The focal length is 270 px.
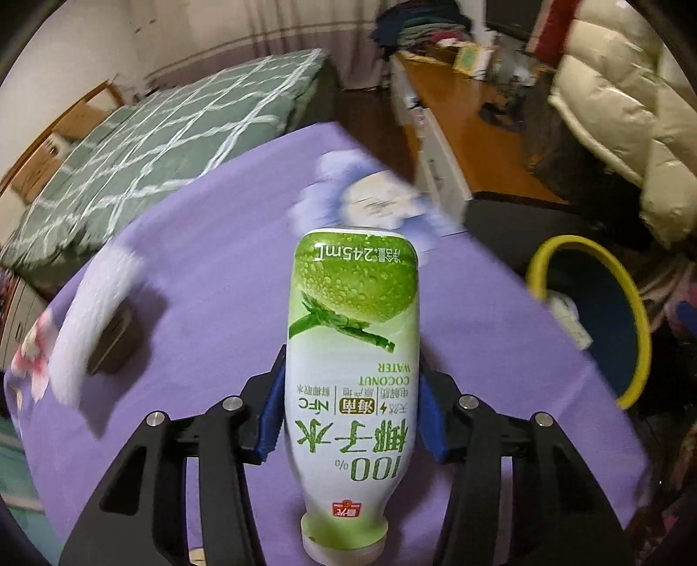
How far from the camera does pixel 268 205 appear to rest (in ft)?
0.730

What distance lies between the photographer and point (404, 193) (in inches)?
8.51

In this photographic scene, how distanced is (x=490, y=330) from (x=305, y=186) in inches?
7.57

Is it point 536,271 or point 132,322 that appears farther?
point 536,271

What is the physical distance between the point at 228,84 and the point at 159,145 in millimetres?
628

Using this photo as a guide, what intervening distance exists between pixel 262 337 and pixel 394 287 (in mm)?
110

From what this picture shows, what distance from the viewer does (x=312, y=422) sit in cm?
7.9

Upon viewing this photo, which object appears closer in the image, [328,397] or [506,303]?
[328,397]

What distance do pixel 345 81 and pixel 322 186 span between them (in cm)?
260.3

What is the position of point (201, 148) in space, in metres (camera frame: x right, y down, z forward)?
(-0.425, -0.407, 0.629)

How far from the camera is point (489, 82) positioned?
940mm

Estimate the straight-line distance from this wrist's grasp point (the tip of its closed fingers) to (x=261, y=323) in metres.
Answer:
0.072

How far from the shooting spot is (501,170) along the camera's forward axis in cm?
51.9

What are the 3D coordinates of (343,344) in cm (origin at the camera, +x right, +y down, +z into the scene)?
(-0.1, 1.9, 8.6)

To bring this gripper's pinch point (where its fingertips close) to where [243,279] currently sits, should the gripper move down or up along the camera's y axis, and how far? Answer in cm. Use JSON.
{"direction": "up", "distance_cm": 4.0}

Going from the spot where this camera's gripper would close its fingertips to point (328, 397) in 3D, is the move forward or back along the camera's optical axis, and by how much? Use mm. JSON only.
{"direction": "back", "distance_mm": 49}

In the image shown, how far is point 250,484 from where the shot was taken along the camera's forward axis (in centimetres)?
12.1

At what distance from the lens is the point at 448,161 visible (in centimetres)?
61.0

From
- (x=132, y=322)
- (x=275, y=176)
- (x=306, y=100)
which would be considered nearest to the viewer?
(x=132, y=322)

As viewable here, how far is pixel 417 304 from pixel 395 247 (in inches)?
0.87

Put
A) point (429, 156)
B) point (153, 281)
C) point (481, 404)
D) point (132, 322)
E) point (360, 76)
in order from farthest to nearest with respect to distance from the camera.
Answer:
point (360, 76) → point (429, 156) → point (153, 281) → point (132, 322) → point (481, 404)

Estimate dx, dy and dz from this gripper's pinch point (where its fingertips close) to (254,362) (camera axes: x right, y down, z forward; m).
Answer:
(-0.059, 0.014, 0.030)

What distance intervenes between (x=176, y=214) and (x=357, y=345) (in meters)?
0.226

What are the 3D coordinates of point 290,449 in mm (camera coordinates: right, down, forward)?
(-19, 56, 80)

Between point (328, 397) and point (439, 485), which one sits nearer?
point (328, 397)

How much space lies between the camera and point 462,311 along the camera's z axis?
0.168 meters

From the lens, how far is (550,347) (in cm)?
14.6
